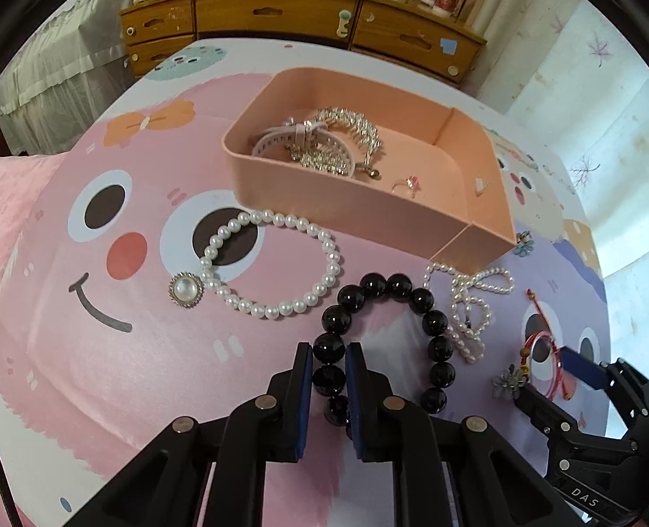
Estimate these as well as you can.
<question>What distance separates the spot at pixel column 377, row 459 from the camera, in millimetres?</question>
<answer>Around 59 millimetres.</answer>
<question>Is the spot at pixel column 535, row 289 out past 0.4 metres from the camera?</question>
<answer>No.</answer>
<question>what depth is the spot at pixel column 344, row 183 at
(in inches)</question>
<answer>Around 5.1 inches.</answer>
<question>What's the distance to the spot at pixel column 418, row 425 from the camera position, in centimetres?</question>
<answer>Around 6.0 centimetres.</answer>
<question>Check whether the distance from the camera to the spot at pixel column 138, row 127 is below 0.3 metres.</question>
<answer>Yes.</answer>
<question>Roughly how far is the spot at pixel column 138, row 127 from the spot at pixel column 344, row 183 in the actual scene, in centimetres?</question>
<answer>Around 22.1 centimetres.</answer>
